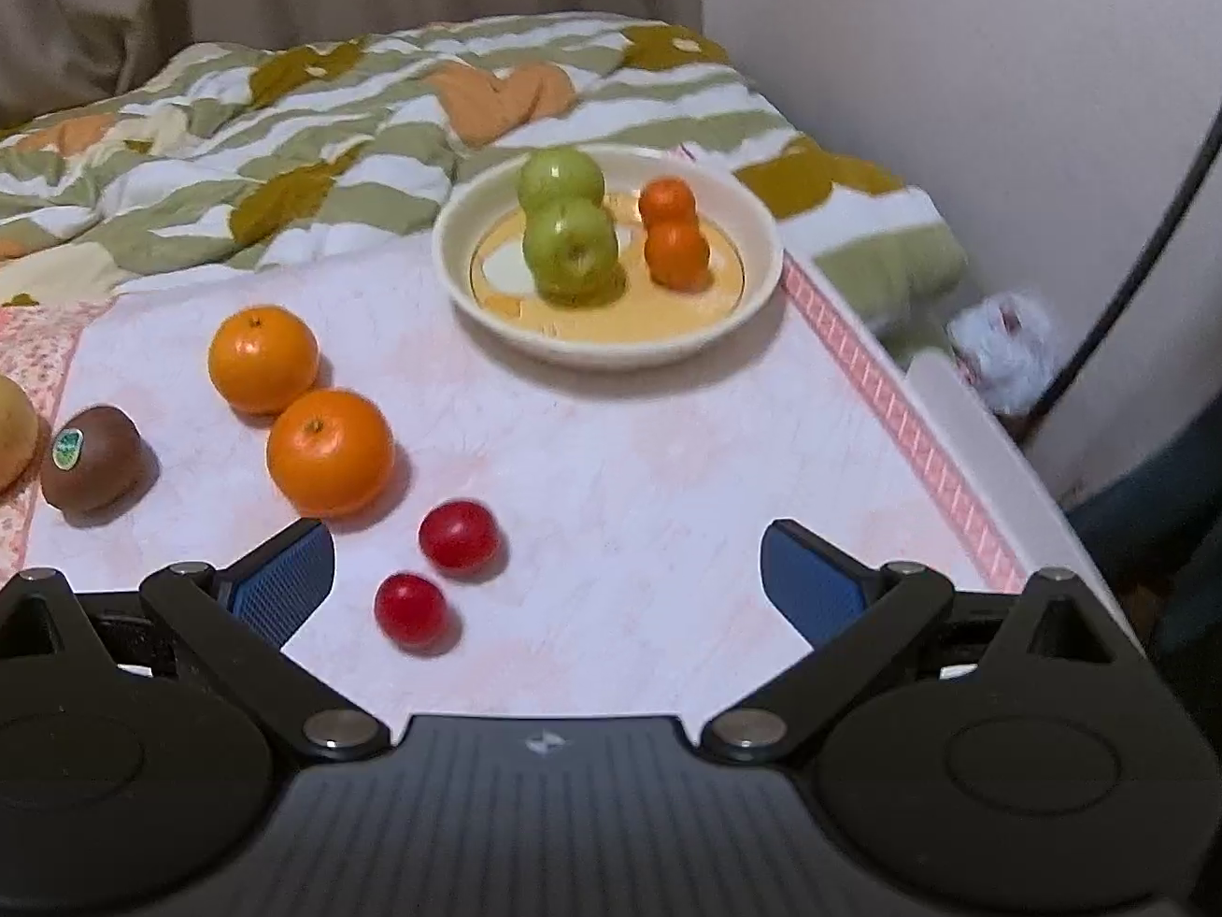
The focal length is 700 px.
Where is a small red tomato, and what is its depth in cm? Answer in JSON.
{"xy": [457, 535], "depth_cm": 27.6}
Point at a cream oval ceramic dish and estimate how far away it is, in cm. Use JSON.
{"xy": [737, 222], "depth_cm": 42.7}
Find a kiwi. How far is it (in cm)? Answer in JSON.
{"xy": [93, 458], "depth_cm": 29.2}
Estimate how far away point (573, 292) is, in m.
0.384
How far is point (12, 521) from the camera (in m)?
0.303
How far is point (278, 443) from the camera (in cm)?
29.3
